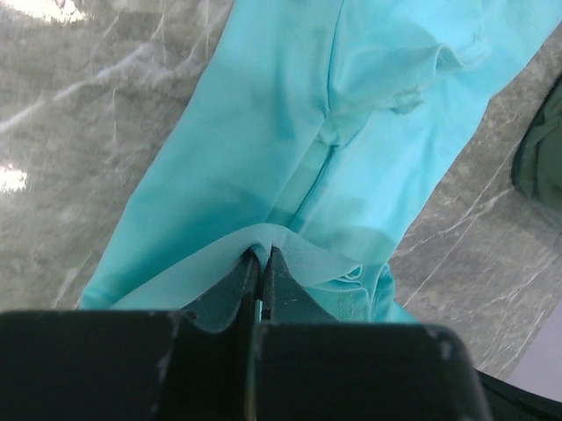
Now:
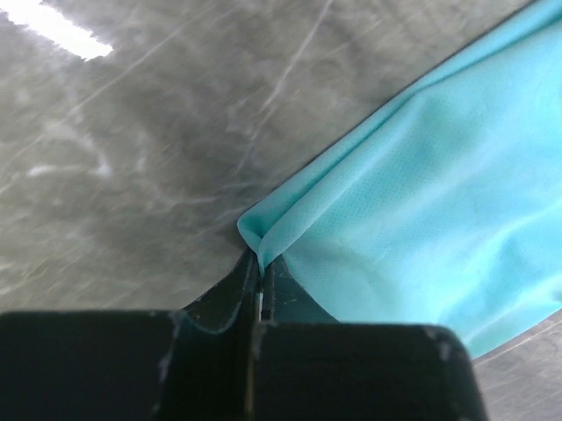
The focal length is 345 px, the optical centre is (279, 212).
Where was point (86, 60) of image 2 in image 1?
out of view
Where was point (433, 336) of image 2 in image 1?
on the gripper
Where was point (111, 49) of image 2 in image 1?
out of view
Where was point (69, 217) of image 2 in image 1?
out of view
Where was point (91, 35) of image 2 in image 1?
out of view
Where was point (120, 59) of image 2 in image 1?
out of view
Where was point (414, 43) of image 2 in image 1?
out of view
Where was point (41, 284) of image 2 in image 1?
out of view
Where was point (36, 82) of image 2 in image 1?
out of view
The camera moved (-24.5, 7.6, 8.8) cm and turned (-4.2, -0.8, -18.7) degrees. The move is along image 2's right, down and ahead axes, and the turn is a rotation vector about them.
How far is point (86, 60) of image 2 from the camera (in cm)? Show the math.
Same point in image 1: out of view, so can't triangulate
Depth by eye ≈ 9.6 cm
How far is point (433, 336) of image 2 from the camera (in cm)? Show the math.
Same point in image 1: it moves with the camera, so can't triangulate
Depth by eye ≈ 3.3 cm
